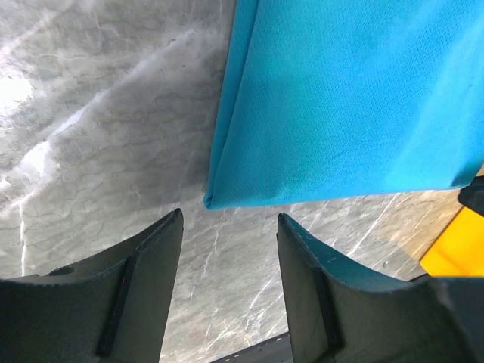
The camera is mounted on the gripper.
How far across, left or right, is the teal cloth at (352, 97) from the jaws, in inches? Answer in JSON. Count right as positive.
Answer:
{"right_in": 2.4}
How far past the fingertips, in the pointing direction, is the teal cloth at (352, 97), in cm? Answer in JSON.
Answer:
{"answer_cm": 4.5}
